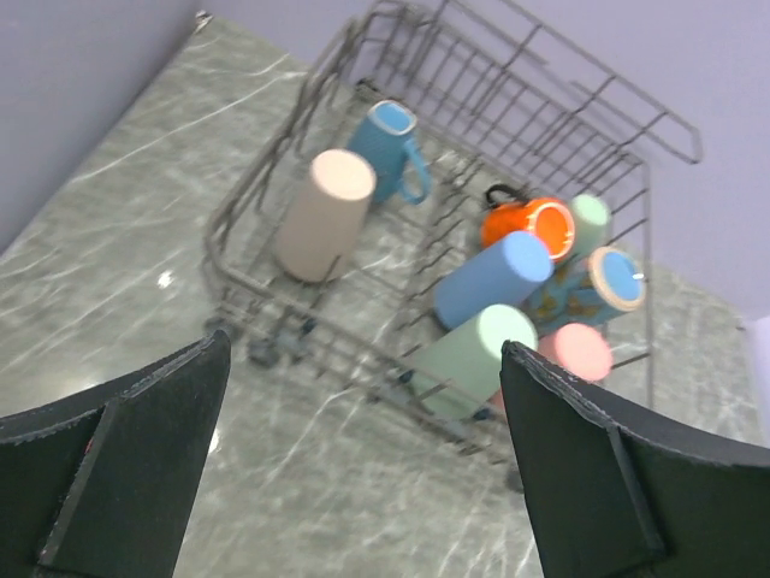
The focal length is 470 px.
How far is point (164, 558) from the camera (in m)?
0.108
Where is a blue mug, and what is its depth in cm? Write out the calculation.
Position in the image: (383, 137)
Edges: (374, 105), (395, 191)
Apparent size = √((395 - 374)² + (191 - 105)²) = 89 px
True size ≈ 10.6 cm
Depth = focal length · true size / apparent size = 470 · 10.6 / 89 = 56.0 cm
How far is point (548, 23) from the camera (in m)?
0.610
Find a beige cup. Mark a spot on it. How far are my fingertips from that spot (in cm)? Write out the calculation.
Where the fingertips would meet: pixel (364, 348), depth ≈ 14.9 cm
Beige cup: pixel (317, 237), depth ≈ 46.1 cm
Ahead = object depth - fingertip depth = 46.1 - 14.9 = 31.2 cm
Right of the fingertips ≈ -5.9 cm
Down from the fingertips ≈ -7.1 cm
Total distance = √(ahead² + right² + down²) = √(31.2² + (-5.9)² + (-7.1)²) = 32.5 cm
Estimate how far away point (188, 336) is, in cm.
47.9
